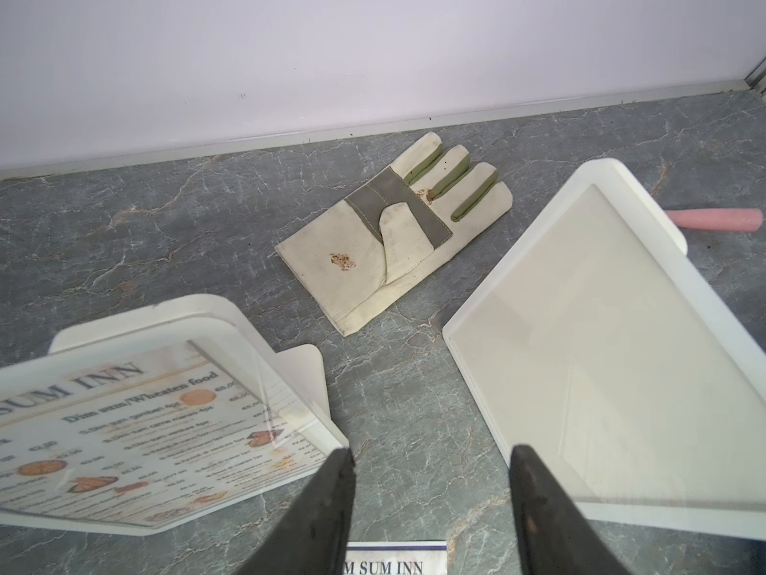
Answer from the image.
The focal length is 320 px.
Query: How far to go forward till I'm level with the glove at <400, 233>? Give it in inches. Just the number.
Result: 11.5
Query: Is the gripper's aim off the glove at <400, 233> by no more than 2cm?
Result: Nope
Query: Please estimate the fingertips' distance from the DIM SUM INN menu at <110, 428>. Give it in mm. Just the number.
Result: 153
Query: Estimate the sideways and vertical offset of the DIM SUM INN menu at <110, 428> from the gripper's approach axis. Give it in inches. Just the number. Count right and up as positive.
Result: [-5.7, -1.3]
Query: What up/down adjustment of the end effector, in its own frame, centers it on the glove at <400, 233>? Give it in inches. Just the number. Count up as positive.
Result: -1.2
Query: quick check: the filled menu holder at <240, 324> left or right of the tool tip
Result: left
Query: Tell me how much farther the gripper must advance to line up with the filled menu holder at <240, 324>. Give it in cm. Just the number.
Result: 4.8
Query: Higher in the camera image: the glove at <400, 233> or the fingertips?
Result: The glove at <400, 233>
